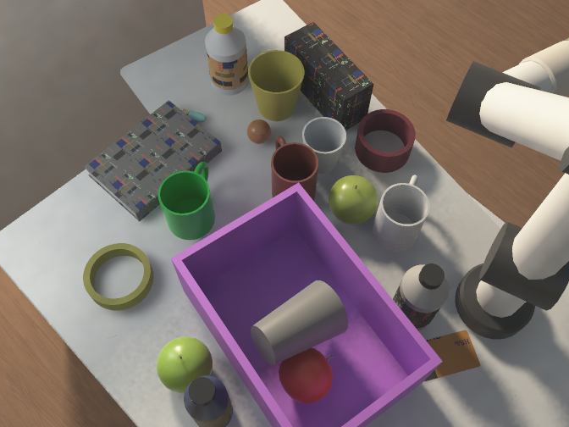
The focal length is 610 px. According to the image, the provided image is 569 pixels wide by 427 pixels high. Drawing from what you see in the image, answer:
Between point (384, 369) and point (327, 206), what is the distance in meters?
0.27

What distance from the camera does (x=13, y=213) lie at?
125.6 cm

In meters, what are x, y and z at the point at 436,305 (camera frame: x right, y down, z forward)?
(0.195, 0.118, 0.780)

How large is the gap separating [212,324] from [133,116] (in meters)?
0.70

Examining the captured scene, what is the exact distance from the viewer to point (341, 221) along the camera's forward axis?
92.3 cm

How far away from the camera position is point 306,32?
3.304ft

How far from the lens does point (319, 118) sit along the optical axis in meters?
0.95

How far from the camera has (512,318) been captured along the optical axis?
83.9 centimetres

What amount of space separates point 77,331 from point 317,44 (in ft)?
1.88

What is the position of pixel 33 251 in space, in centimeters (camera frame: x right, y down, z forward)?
(-37.3, 5.6, 92.2)

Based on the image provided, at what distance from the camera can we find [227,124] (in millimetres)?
1031

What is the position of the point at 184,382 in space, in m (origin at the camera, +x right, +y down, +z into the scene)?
(-0.127, 0.214, 0.778)

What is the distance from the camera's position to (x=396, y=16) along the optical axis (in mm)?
2300

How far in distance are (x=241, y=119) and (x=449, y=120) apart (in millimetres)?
388

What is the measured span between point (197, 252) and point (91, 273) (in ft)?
0.63

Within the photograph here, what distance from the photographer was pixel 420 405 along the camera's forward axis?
2.688 feet

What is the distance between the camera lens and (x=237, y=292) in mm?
889
